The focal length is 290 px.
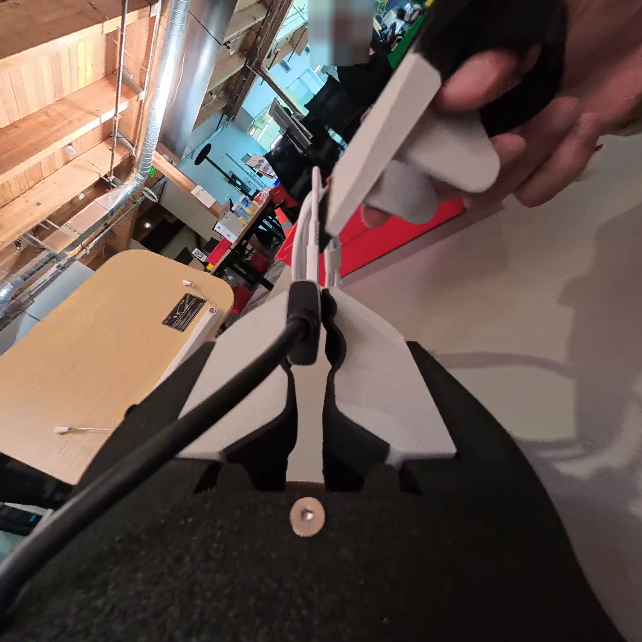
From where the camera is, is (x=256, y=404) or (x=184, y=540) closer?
(x=184, y=540)

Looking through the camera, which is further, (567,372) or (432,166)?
(567,372)

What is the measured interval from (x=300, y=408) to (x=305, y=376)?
0.049 m

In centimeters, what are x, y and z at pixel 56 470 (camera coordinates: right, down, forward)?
(-31.3, 17.6, 33.5)

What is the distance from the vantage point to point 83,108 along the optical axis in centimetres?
371.2

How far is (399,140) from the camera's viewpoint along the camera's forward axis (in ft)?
0.345

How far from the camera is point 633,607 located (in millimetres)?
107

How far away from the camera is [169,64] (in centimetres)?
362.3

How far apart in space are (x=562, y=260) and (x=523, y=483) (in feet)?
0.689

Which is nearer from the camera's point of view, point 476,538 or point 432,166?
point 476,538

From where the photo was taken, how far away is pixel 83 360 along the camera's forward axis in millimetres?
402

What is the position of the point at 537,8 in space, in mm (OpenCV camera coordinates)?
(73, -106, 98)

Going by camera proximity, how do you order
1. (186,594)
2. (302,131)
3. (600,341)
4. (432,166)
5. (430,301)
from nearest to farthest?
(186,594) < (432,166) < (600,341) < (430,301) < (302,131)

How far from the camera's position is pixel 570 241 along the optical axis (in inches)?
8.32

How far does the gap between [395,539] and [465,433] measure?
3.1cm

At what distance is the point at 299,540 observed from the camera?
0.047m

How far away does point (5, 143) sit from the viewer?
10.324 feet

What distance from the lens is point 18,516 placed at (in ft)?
4.733

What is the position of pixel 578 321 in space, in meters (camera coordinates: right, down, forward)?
(0.152, 0.000, 0.176)

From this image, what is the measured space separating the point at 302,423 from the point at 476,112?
30.1 cm

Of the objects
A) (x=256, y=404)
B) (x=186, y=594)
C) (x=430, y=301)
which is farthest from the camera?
(x=430, y=301)

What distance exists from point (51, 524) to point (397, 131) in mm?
136

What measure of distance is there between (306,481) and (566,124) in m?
0.301
